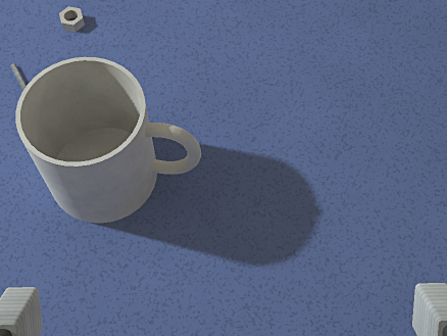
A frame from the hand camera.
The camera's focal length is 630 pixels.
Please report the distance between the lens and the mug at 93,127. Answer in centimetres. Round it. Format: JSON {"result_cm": 51}
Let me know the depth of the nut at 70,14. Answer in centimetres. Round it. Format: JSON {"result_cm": 56}
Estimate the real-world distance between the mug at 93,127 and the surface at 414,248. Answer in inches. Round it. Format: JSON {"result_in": 11}
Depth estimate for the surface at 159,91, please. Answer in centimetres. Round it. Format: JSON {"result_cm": 53}
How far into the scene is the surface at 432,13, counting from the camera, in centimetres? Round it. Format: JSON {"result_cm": 57}
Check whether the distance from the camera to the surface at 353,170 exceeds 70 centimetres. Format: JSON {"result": false}
